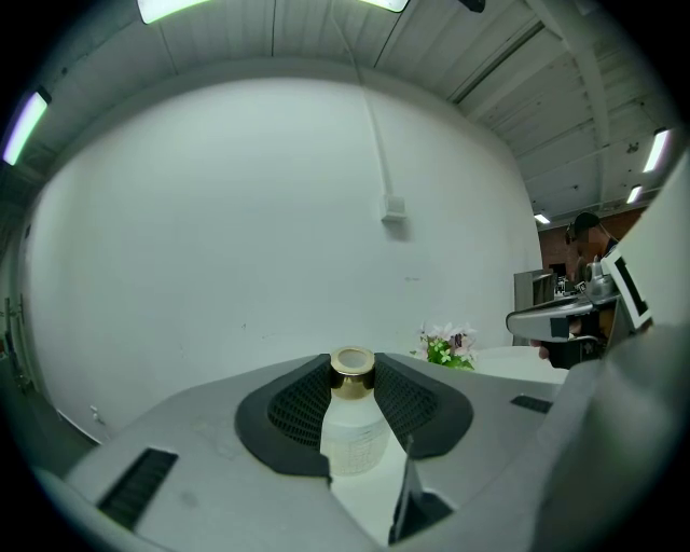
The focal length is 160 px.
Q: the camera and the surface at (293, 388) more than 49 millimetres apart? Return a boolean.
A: true
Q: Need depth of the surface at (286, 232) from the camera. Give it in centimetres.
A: 47.1 centimetres from the camera.
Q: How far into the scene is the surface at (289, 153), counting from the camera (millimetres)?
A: Around 485 millimetres.
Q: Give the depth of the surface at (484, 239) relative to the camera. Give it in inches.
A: Somewhere near 29.5 inches.
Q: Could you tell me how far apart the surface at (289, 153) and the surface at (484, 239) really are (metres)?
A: It's about 1.043 metres.
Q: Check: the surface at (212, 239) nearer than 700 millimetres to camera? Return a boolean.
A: true
